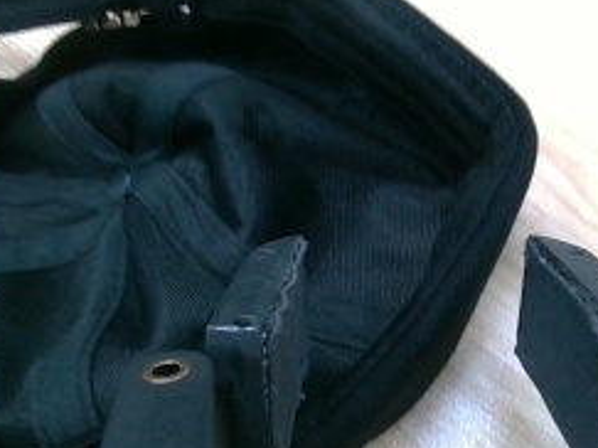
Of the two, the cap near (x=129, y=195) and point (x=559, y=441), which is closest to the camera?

point (x=559, y=441)

